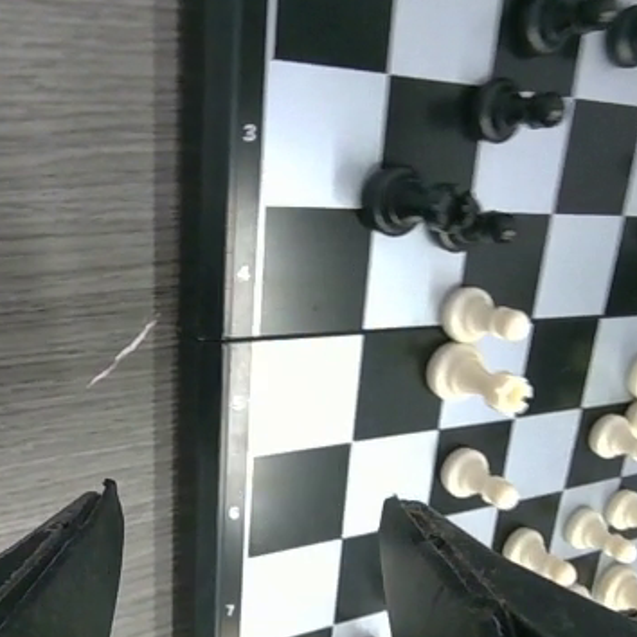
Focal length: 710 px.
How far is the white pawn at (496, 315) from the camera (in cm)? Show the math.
True size ≈ 2.4 cm
Edge pixels: (441, 315), (528, 315)
Size in the image = 528 - 441 = 87 px
Depth = focal length * true size / size in the image = 710 * 2.4 / 87 = 19.6 cm
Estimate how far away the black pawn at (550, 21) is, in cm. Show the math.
True size ≈ 2.2 cm
Edge pixels: (517, 21), (610, 21)
Size in the image = 610 - 517 = 93 px
Depth = focal length * true size / size in the image = 710 * 2.2 / 93 = 16.8 cm
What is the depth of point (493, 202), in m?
0.197
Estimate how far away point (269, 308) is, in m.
0.177
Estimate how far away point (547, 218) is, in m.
0.208
